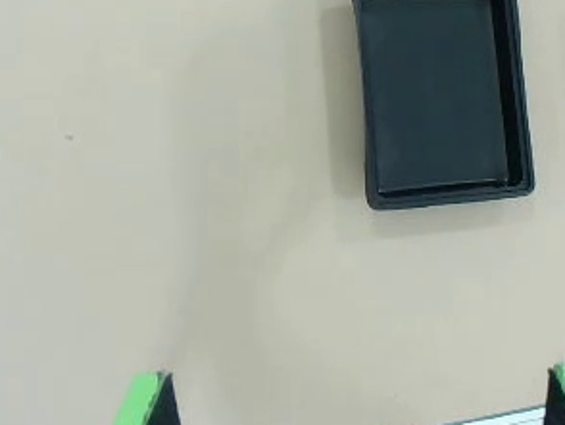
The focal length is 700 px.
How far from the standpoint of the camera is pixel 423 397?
1.858 ft

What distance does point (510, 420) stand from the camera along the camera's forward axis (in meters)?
0.711

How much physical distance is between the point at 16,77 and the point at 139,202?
14.8 cm

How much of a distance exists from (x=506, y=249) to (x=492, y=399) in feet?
0.435

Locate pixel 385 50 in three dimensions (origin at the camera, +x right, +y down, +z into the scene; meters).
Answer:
(0.083, -0.132, 0.550)

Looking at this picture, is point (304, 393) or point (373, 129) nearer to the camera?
point (373, 129)

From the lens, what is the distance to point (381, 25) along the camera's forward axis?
54.9cm

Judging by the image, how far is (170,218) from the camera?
55.2cm

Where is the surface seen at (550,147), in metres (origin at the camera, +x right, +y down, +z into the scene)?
(0.230, -0.055, 0.562)

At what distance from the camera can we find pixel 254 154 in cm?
55.2

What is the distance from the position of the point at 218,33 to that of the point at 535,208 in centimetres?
30.4

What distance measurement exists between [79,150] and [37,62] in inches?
3.26

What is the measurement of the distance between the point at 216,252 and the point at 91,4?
0.749 ft

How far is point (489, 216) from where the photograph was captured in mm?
562

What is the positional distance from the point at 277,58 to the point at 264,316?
20.8 centimetres

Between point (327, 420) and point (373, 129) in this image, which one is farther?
point (327, 420)

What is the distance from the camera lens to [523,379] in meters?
0.569

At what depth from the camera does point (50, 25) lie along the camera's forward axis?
541mm

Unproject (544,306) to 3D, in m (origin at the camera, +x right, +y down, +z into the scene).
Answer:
(0.226, 0.084, 0.567)

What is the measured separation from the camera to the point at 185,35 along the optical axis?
546mm
